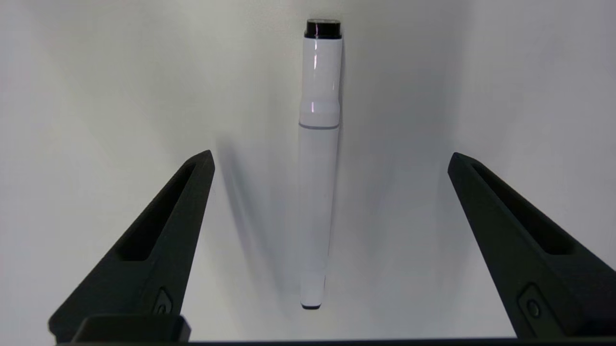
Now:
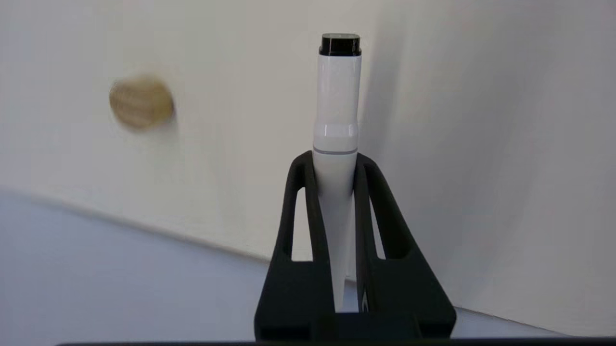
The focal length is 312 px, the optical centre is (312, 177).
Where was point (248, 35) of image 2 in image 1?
[232, 312]
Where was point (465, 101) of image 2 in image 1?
[413, 323]
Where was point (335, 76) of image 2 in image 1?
moved
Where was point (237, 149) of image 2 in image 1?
out of view
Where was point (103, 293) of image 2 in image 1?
out of view
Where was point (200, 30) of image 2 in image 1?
[189, 313]
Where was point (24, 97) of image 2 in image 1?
out of view
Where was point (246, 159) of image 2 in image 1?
out of view
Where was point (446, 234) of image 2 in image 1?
out of view
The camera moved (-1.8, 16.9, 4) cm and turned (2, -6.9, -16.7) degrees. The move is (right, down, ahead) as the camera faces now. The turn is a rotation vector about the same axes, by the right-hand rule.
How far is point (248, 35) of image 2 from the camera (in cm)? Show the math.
Match in image 1: (232, 312)
Lens distortion: small
Without the rotation = (232, 312) rotated by (-2, 6.9, 16.7) degrees = (234, 298)
Parallax in y = 298 - 35 = 263 px
Pixels from centre = 298 - 177 = 121 px
Depth = (focal length · move down - pixels from centre · move ahead) / parallax = (312 · 16.9 - 121 · 4) / 263 = (5272.8 - 484) / 263 = 4788.8 / 263 = 18.2 cm
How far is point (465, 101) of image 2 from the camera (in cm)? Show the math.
Match in image 1: (413, 323)
Lens distortion: small
Without the rotation = (413, 323) rotated by (-2, 6.9, 16.7) degrees = (407, 373)
Parallax in y = 373 - 101 = 272 px
Pixels from centre = 373 - 177 = 196 px
Depth = (focal length · move down - pixels from centre · move ahead) / parallax = (312 · 16.9 - 196 · 4) / 272 = (5272.8 - 784) / 272 = 4488.8 / 272 = 16.5 cm
